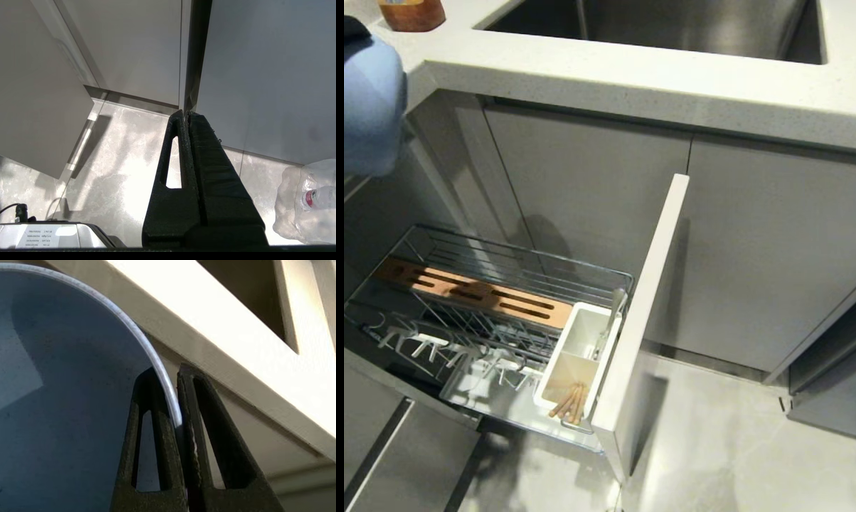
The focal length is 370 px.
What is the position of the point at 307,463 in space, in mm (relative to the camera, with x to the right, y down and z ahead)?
(249, 143, 697)

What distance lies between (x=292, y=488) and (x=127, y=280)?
55.5 cm

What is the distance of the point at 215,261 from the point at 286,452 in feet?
1.463

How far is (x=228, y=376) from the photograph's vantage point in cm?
43.8

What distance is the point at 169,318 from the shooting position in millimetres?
365

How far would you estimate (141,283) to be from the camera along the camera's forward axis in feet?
1.099

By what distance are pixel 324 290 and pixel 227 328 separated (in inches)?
17.77

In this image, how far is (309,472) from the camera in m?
0.706

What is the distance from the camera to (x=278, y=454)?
2.192 ft

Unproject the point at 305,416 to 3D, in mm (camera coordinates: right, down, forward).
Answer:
(186, 43, 530)

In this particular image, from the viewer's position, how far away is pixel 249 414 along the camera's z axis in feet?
1.790

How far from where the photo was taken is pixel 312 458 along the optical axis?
675 millimetres

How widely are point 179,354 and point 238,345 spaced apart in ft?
0.259

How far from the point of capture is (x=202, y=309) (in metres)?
0.408

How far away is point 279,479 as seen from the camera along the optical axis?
74.2 centimetres

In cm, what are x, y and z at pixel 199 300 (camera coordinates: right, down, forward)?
(3.0, -9.2, 40.9)
